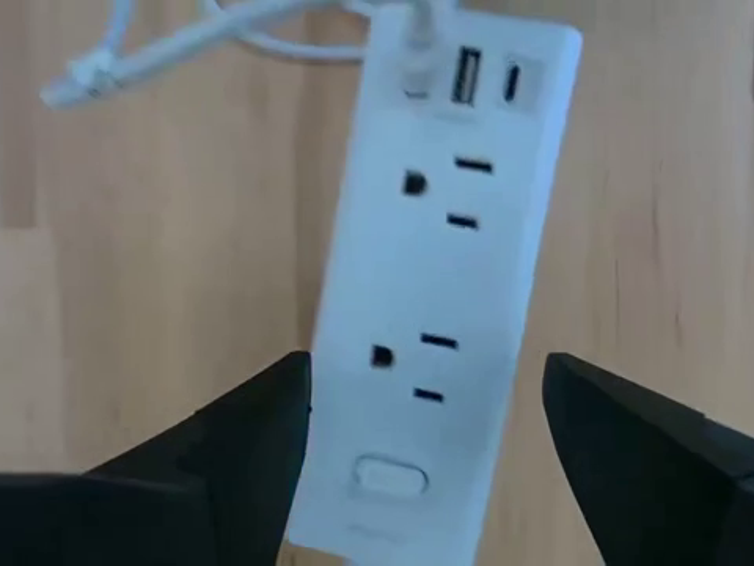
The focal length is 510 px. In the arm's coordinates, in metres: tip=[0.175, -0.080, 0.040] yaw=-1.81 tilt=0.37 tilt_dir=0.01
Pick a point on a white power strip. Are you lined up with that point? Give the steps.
White power strip: at (429, 269)
Going straight down, the gripper lands at: (416, 375)
Offset right in the image ≈ 0.003 m
Offset up in the image ≈ 0.023 m
Image right, in the arm's axes = (cos(yaw), sin(yaw)) = (cos(-1.81), sin(-1.81)) = (-0.237, -0.972)
Image up, in the arm's axes = (-sin(yaw), cos(yaw)) = (0.972, -0.237)
Move = offset right × image right + offset up × image up = 0.003 × (-0.237, -0.972) + 0.023 × (0.972, -0.237) = (0.022, -0.008) m
New position = tip + move = (0.175, -0.080) + (0.022, -0.008) = (0.197, -0.088) m
Length of the move = √(0.022² + (-0.008)²) = 0.023 m
Lined up (within 0.02 m)? 0.023 ≥ 0.02, so no
